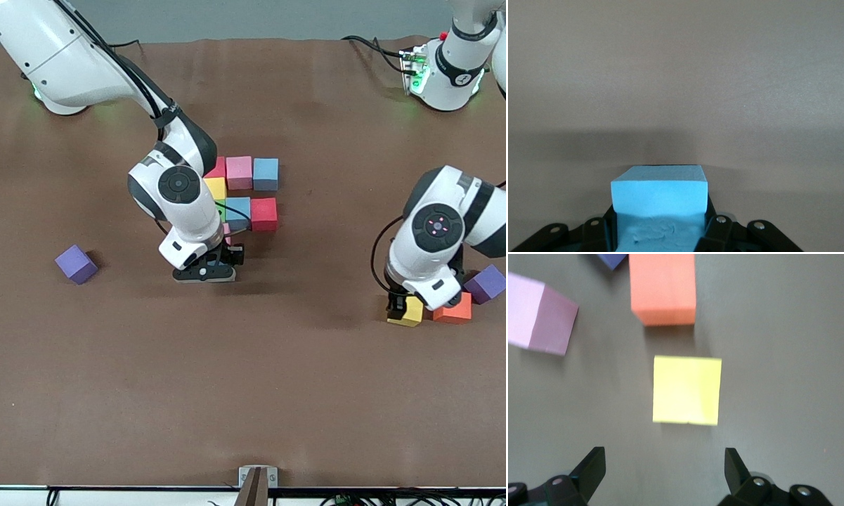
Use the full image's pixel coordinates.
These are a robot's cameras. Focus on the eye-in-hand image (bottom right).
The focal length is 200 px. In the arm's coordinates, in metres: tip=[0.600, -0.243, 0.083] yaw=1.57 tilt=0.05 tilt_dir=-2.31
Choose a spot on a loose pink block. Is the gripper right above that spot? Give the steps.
Loose pink block: pixel (539, 313)
Going straight down, the gripper lands at: (672, 428)
Offset right in the picture: about -0.122 m
Offset up in the picture: about 0.128 m
Picture right, in the arm's axes = (cos(yaw), sin(yaw)) = (cos(1.57), sin(1.57)) = (0.001, 1.000)
Picture up, in the arm's axes = (-sin(yaw), cos(yaw)) = (-1.000, 0.001)
Move = offset right * picture right + offset up * picture up = -0.122 * (0.001, 1.000) + 0.128 * (-1.000, 0.001) = (-0.128, -0.122) m
Target = tip + move = (0.600, -0.243) + (-0.128, -0.122) = (0.472, -0.365) m
Distance to move = sqrt((-0.128)^2 + (-0.122)^2) = 0.177 m
Lined up (within 0.02 m)? 0.177 >= 0.02, so no
